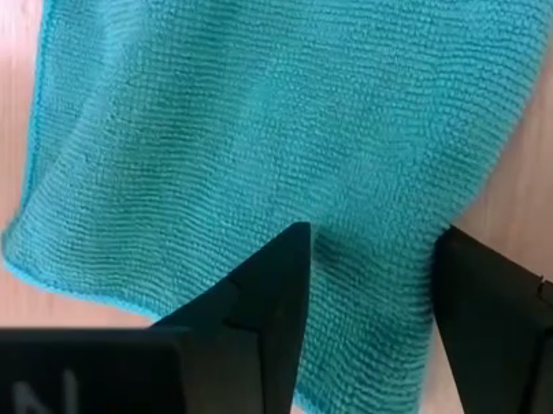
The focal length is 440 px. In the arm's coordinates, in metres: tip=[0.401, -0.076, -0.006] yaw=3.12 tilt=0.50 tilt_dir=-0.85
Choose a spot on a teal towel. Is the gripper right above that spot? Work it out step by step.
Teal towel: pixel (288, 64)
Going straight down, the gripper lands at: (370, 250)
Error right in the image: about -0.020 m
Error up in the image: about 0.047 m
Image right, in the arm's axes = (cos(yaw), sin(yaw)) = (cos(3.12), sin(3.12)) = (-1.000, 0.022)
Image up, in the arm's axes = (-sin(yaw), cos(yaw)) = (-0.022, -1.000)
Move = error right * image right + error up * image up = -0.020 * (-1.000, 0.022) + 0.047 * (-0.022, -1.000) = (0.019, -0.047) m
Goal = tip + move = (0.401, -0.076) + (0.019, -0.047) = (0.420, -0.123) m
Distance to move = sqrt(0.019^2 + (-0.047)^2) = 0.051 m
Lined up (within 0.02 m)? 0.051 >= 0.02, so no
